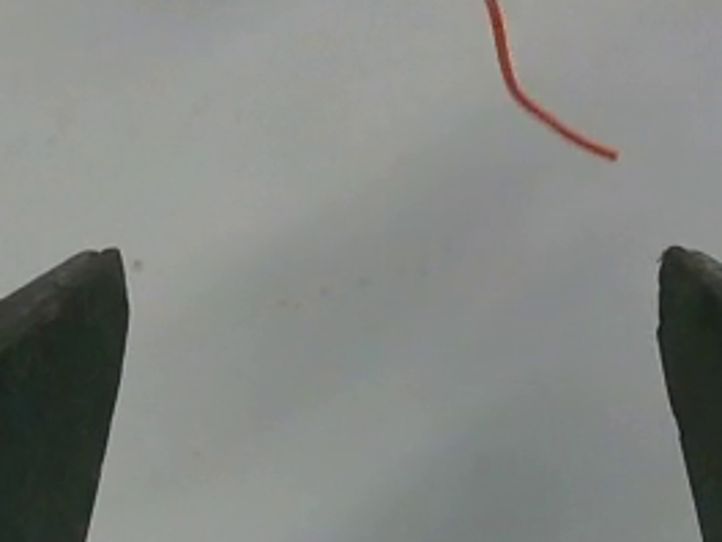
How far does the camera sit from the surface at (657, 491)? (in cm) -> Roughly 37.9 centimetres.
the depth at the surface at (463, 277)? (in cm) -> Roughly 40.7 centimetres.
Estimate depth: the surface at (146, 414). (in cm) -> Roughly 39.2 centimetres.
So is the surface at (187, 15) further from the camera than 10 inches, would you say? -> Yes.
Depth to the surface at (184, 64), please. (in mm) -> Roughly 439 millimetres.
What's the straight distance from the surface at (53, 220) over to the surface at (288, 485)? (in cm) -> Roughly 13.7 centimetres.
